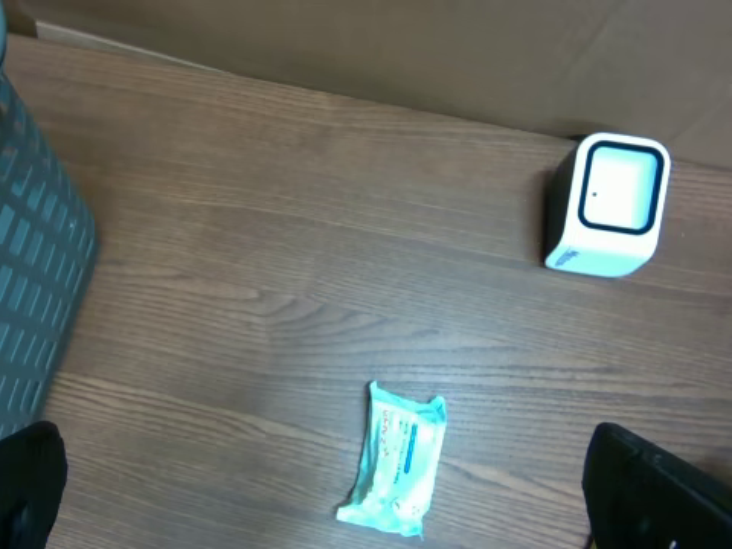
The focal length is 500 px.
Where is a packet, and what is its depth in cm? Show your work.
Position in the image: (386, 505)
Endpoints: (364, 452), (435, 470)
Span in pixels = sqrt((435 - 364)^2 + (470 - 452)^2) = 73 px
Real span ≈ 6.5 cm
Distance from the camera = focal length * real span / span in pixels = 500 * 6.5 / 73 = 44.5 cm
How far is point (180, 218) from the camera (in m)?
0.539
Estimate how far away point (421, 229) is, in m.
0.537
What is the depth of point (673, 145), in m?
0.548
